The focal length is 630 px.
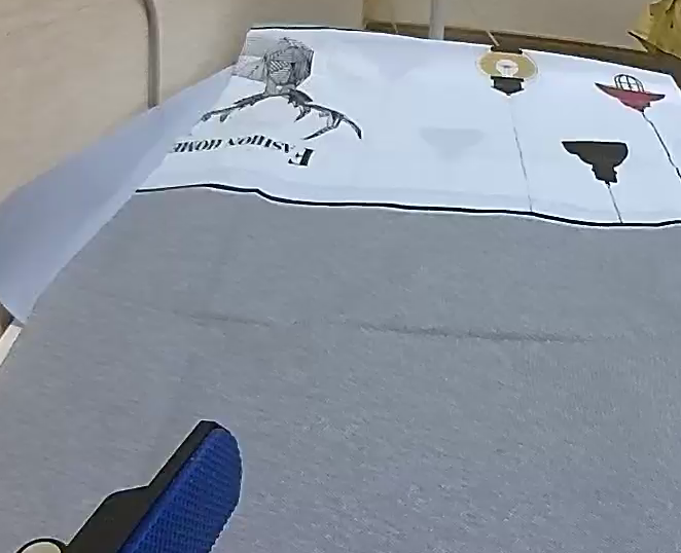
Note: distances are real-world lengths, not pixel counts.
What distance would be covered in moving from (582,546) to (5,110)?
14.92 inches

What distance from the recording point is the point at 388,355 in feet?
1.048

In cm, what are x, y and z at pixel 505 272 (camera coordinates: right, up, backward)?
(9.8, 0.2, -36.9)

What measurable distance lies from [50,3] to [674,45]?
1.098 meters

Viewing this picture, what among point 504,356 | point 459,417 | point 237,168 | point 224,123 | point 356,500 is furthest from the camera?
point 224,123

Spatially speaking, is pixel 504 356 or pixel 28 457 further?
pixel 504 356

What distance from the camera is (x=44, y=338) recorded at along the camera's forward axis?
0.327 meters

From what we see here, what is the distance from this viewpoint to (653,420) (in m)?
0.271

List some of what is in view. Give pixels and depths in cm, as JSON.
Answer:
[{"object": "grey cloth", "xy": [443, 400], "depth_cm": 29.5}]

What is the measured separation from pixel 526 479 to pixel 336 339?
0.401 ft

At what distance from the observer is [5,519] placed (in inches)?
9.41

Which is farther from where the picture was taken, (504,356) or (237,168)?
(237,168)

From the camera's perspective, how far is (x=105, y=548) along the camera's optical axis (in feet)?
0.253

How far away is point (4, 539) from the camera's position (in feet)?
0.759

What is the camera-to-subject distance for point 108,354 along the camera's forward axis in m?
0.321

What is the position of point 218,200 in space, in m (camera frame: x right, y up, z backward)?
(-0.087, 0.051, -0.438)

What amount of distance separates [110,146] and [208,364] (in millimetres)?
224

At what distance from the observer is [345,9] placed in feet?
4.536
